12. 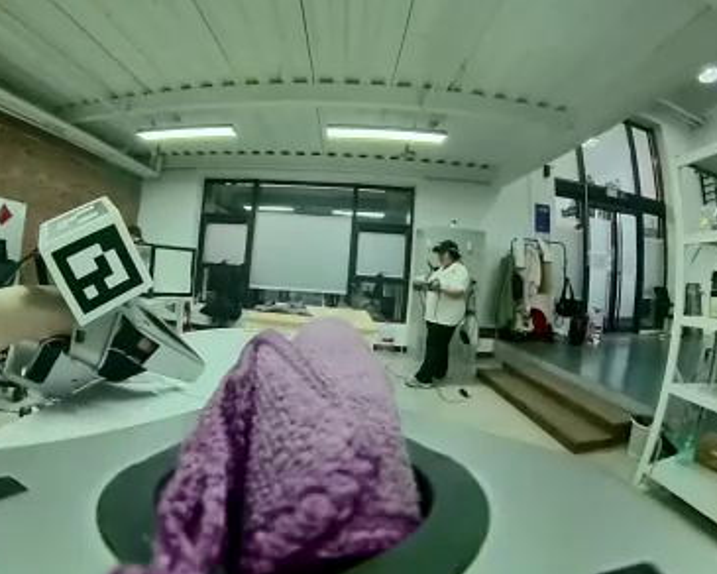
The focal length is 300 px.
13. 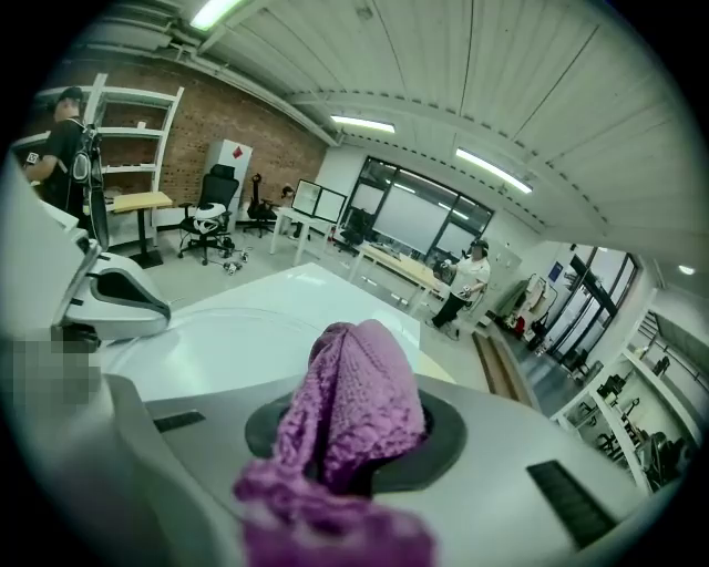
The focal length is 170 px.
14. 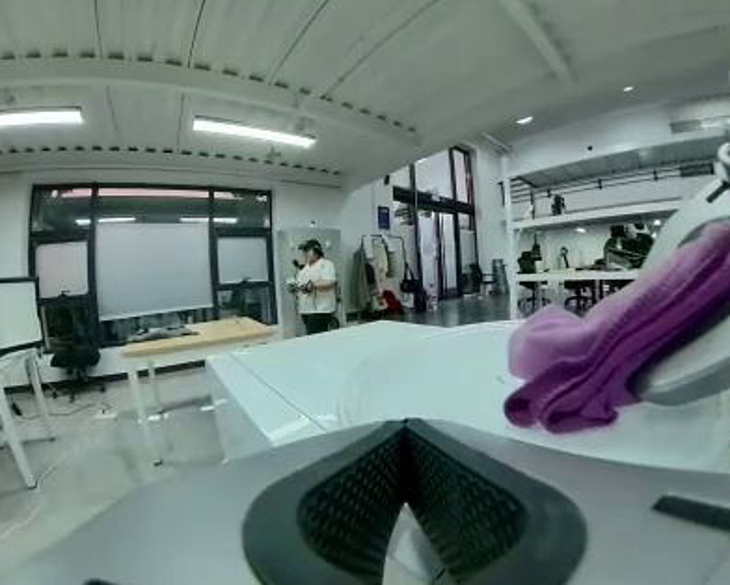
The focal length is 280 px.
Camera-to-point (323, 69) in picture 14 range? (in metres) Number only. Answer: 2.08
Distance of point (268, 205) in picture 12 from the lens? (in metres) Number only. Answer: 4.56
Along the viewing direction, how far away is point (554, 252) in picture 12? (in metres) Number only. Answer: 4.44
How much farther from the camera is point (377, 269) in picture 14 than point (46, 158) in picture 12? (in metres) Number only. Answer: 2.92
